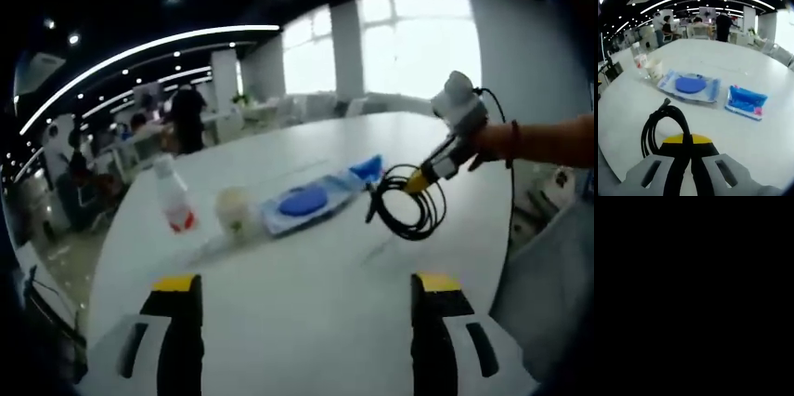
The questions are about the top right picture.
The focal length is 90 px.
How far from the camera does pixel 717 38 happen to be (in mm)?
2119

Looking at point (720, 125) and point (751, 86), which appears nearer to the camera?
point (720, 125)

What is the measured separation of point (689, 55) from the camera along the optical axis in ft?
1.609

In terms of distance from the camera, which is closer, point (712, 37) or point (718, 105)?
point (718, 105)

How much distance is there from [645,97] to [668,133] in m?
0.170

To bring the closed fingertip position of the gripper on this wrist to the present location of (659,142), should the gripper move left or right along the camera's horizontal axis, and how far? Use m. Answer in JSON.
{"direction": "left", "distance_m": 0.085}

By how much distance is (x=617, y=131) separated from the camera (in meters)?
0.178

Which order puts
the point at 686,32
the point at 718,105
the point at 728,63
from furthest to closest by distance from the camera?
the point at 686,32 > the point at 728,63 > the point at 718,105

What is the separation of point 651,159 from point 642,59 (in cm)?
36.5

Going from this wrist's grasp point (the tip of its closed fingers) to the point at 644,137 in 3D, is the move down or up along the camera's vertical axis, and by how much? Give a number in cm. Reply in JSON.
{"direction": "down", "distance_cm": 2.1}

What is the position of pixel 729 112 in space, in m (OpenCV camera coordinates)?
(0.093, 0.041, 0.227)

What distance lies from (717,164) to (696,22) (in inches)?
98.91

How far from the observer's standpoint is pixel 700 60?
0.437 m

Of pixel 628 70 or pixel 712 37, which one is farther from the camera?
pixel 712 37

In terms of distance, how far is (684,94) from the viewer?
0.861ft

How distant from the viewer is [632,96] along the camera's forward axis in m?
0.279

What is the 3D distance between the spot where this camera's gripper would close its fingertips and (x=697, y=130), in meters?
0.074

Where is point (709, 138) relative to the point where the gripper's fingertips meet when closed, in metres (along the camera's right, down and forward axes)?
(0.034, 0.040, 0.056)

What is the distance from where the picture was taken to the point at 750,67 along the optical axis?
398 millimetres

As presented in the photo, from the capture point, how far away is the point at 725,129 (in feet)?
0.644

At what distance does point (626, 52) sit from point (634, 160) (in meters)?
2.109

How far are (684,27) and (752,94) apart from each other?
11.985ft

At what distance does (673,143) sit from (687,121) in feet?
0.447

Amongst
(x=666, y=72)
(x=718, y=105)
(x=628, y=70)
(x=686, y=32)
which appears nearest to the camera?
(x=718, y=105)

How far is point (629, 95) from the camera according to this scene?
283 mm

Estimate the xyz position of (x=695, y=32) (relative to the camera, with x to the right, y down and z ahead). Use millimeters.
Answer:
(30, -1744, 1849)

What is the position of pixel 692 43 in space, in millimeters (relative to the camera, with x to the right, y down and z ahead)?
(-25, -516, 704)
